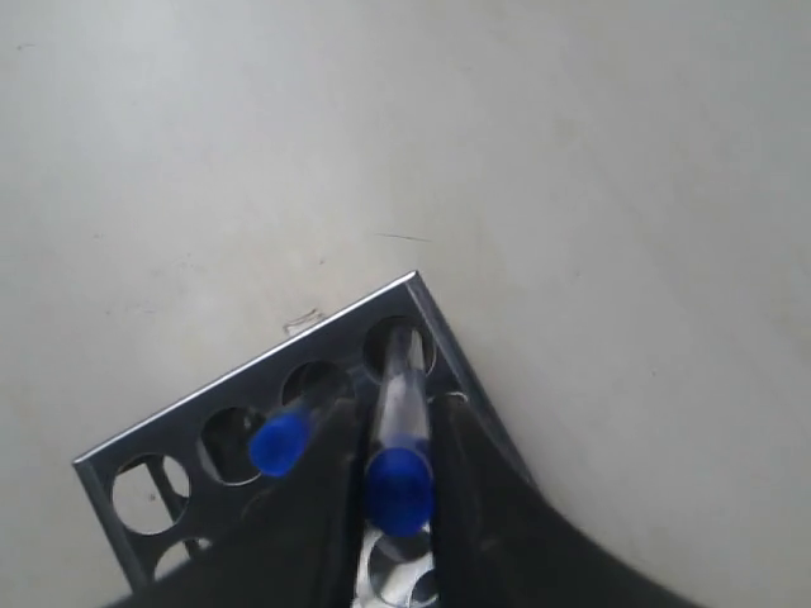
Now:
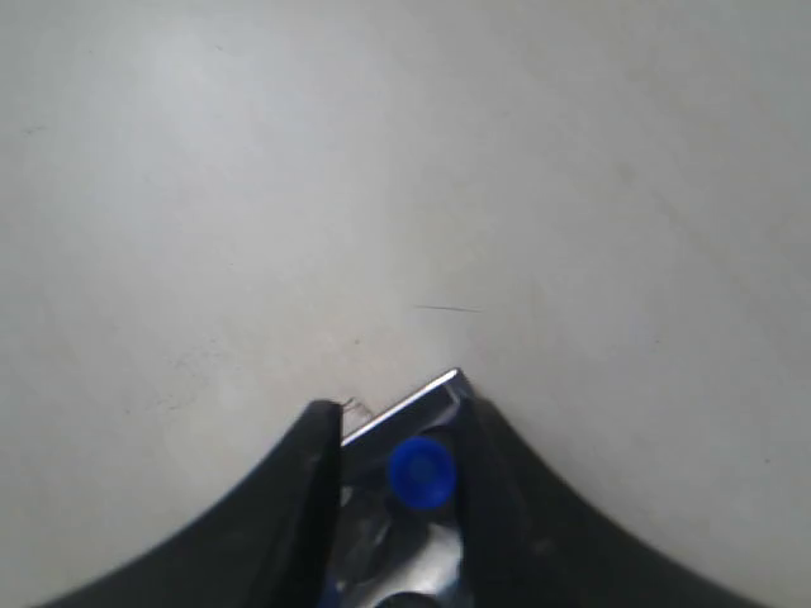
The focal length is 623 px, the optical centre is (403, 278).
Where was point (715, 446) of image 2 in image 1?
[613, 360]
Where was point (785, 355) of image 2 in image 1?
[675, 289]
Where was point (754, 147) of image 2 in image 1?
[669, 114]
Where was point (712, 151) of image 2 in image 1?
[634, 115]
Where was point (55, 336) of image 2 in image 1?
[39, 241]
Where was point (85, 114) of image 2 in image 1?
[69, 34]
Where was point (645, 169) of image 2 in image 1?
[578, 126]
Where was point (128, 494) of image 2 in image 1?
[109, 384]
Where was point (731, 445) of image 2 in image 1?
[626, 360]
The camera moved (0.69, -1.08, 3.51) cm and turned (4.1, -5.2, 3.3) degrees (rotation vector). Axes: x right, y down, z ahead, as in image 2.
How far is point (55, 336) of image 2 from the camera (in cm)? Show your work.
Same point in image 1: (39, 241)
Lens distortion: small
Corrected for the turn = (39, 241) rotated by (-4.1, 5.2, -3.3) degrees = (111, 305)
Parallax in x = 111 - 55 = 56 px
Pixels from centre = 111 - 403 = -292 px
Depth = (focal length × move right - pixels from centre × move ahead) / parallax = (623 × 0.69 - (-292) × 3.51) / 56 = (429.87 - (-1024.92)) / 56 = 1454.79 / 56 = 26.0 cm
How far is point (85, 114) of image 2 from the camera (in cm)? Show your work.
Same point in image 1: (69, 34)
Lens distortion: small
Corrected for the turn = (69, 34) rotated by (-4.1, 5.2, -3.3) degrees = (134, 110)
Parallax in x = 134 - 85 = 49 px
Pixels from centre = 134 - 403 = -269 px
Depth = (focal length × move right - pixels from centre × move ahead) / parallax = (623 × 0.69 - (-269) × 3.51) / 49 = (429.87 - (-944.19)) / 49 = 1374.06 / 49 = 28.0 cm
